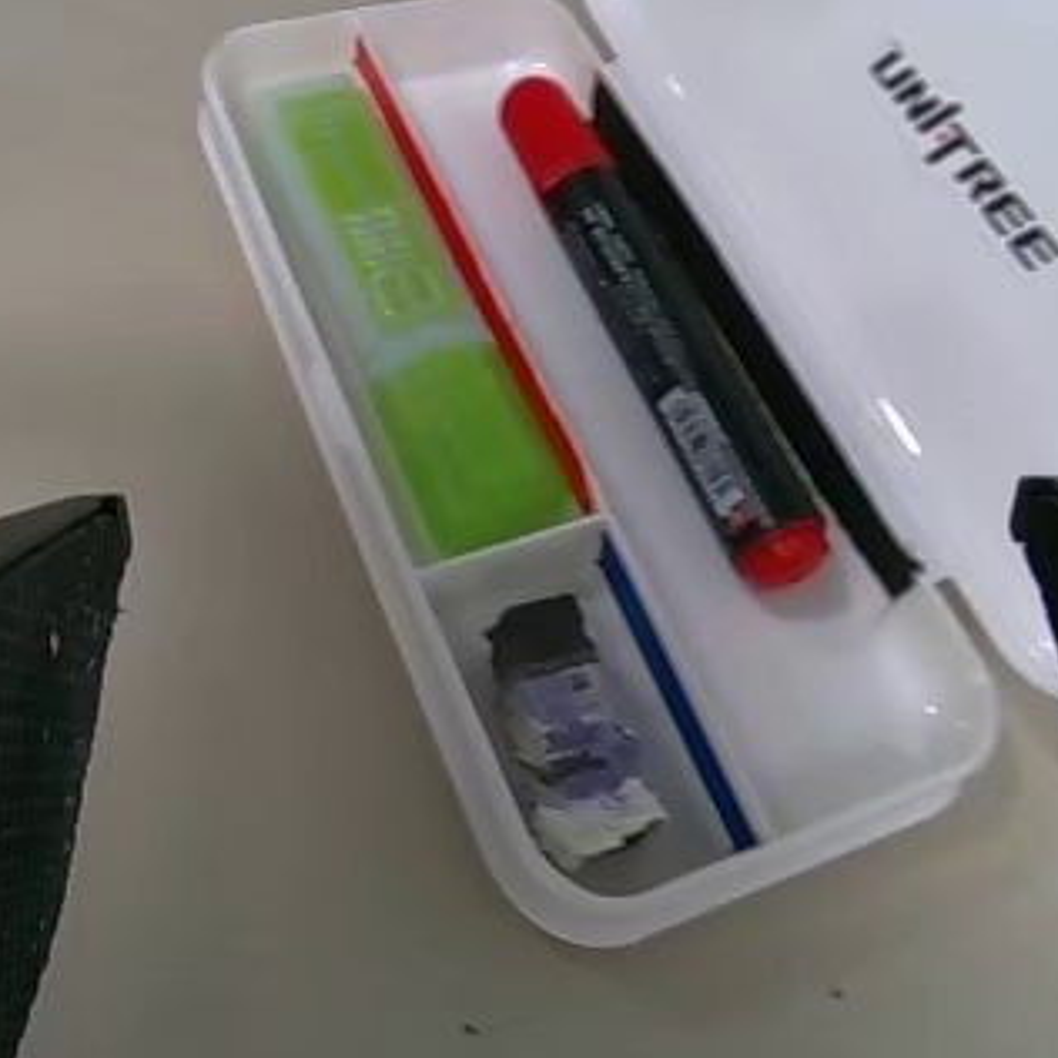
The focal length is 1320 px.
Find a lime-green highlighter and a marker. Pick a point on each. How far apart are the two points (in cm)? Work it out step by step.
Lime-green highlighter: pixel (473, 470), depth ≈ 24.2 cm
Marker: pixel (741, 473), depth ≈ 24.5 cm
Offset in the image plane ≈ 5.0 cm
Depth offset = 24.5 - 24.2 = 0.3 cm
Distance = sqrt(offset in the image plane^2 + depth offset^2) = sqrt(5.0^2 + 0.3^2) = 5.0 cm
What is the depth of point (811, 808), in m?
0.219
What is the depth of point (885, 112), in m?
0.259
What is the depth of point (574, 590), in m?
0.239
